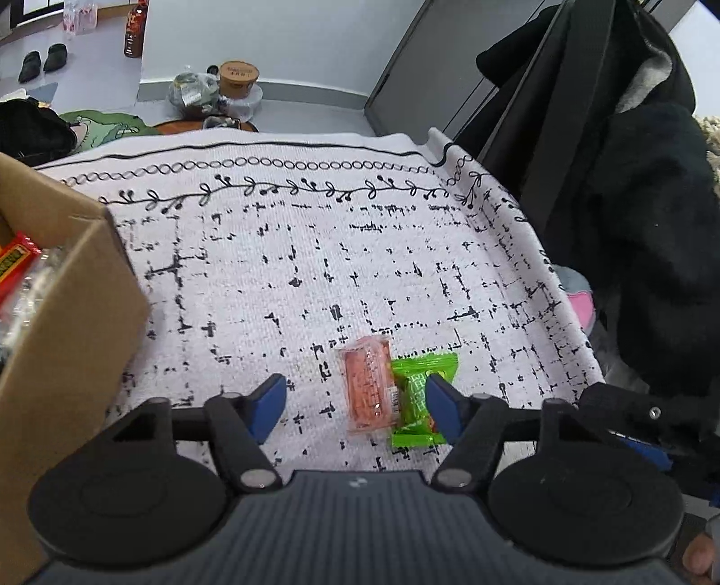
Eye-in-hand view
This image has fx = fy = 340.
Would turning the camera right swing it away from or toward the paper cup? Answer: Away from.
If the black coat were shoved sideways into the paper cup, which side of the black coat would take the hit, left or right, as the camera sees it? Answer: Left.
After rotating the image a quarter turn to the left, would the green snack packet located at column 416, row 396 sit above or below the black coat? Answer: Below.
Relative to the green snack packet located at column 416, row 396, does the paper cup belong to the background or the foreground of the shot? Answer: The background.
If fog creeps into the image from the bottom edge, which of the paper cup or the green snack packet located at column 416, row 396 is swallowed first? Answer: The green snack packet.
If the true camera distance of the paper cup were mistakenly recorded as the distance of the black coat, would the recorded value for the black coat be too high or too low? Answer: Too high.
